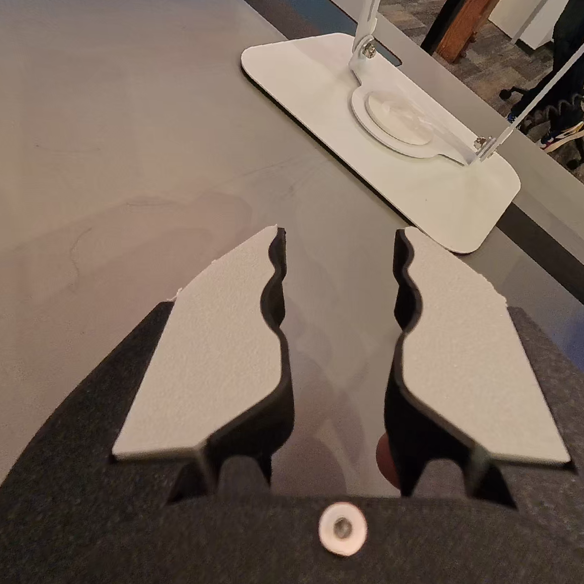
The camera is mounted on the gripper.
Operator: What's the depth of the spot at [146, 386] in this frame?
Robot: From the viewpoint of this photo, the spot at [146, 386] is 7.7 cm away.
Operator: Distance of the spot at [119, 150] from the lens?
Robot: In camera coordinates, the spot at [119, 150] has a depth of 20.8 cm.
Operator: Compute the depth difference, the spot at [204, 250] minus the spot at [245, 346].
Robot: The additional distance from the camera to the spot at [204, 250], beyond the spot at [245, 346], is 11.0 cm.
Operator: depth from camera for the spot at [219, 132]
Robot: The spot at [219, 132] lies at roughly 23.8 cm from the camera.
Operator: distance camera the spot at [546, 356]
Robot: The z-distance from the camera to the spot at [546, 356] is 7.4 cm.
